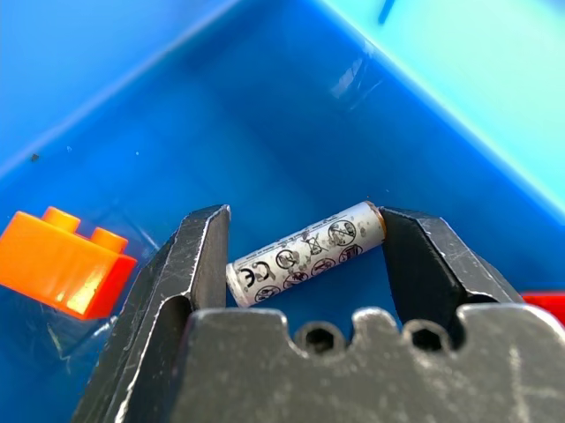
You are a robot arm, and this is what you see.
Relative to the camera, pixel (310, 96) is deeper than pixel (83, 277) by 3.9 cm.
From the battery located at (305, 252) to pixel (319, 215) it is 1.5 cm.
From the camera's viewpoint, the closer of pixel (25, 269) and pixel (293, 160) is pixel (25, 269).
